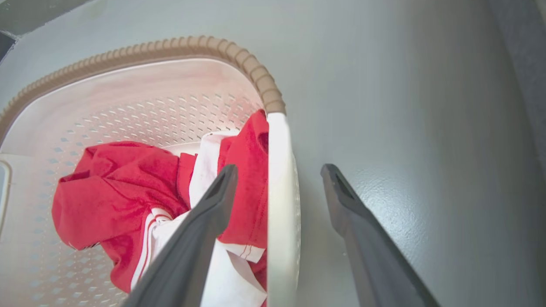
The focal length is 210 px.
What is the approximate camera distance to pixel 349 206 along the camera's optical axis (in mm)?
83

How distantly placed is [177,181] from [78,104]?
12.7 centimetres

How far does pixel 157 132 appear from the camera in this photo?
25.8 cm

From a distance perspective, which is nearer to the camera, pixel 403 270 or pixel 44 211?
pixel 403 270

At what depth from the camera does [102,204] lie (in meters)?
0.202

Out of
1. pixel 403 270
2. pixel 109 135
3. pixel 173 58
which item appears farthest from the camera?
pixel 109 135

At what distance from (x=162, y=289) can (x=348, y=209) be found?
0.066m

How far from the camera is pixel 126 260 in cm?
21.3

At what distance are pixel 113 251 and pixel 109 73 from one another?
17.5cm

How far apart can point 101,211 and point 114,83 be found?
0.410 ft

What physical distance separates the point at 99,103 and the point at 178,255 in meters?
0.233

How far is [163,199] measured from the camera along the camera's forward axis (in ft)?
0.719

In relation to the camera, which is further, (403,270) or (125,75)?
(125,75)

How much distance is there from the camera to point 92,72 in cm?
18.6

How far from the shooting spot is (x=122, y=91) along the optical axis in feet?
0.685

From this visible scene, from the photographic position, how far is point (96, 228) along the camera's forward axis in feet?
0.664

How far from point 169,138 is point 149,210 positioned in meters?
0.094

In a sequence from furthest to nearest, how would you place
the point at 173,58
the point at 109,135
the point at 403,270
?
the point at 109,135, the point at 173,58, the point at 403,270

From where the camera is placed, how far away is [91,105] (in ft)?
0.713

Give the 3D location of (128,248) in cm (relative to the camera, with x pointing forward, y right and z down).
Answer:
(21.5, -14.8, 9.8)

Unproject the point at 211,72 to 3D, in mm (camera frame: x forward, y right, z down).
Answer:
(181, -52, -69)

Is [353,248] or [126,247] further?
[126,247]

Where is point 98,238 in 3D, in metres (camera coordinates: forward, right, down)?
(0.203, -0.172, 0.084)
